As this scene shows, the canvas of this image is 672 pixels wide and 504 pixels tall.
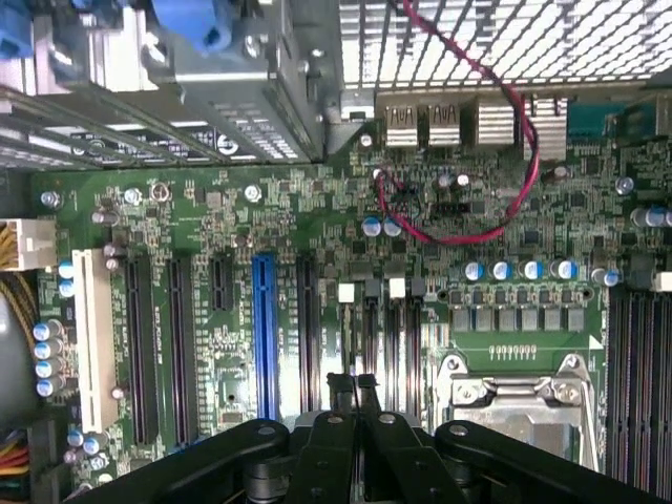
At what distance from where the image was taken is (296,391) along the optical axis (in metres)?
0.200

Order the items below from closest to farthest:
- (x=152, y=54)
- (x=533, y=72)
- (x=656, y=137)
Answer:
(x=152, y=54) → (x=533, y=72) → (x=656, y=137)

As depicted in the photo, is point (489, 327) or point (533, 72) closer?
point (533, 72)

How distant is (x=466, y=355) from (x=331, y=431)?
0.376ft

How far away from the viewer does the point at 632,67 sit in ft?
0.454

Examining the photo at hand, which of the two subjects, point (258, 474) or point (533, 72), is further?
point (533, 72)

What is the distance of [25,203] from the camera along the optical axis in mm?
200

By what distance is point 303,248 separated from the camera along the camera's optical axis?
197 millimetres

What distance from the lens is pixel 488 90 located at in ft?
0.509

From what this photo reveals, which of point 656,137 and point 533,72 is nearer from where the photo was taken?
point 533,72

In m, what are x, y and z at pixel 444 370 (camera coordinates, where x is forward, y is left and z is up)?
(0.195, -0.052, -0.054)

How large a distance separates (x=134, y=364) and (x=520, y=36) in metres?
0.206

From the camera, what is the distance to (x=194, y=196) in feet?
0.645

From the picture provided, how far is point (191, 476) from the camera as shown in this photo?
0.080 meters

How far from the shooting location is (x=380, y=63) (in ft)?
0.433

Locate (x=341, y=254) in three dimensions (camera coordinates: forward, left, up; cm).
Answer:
(19.6, -0.3, 0.1)

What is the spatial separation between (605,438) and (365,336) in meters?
0.123

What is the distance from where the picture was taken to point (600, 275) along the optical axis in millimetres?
189

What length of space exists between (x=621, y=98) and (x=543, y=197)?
4.8cm

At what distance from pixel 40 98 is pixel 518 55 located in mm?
133

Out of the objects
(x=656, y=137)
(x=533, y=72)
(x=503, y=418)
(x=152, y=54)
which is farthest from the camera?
(x=503, y=418)

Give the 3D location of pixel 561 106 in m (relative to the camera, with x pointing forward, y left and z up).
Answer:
(0.159, -0.088, 0.058)

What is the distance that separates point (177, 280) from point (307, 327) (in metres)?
0.065
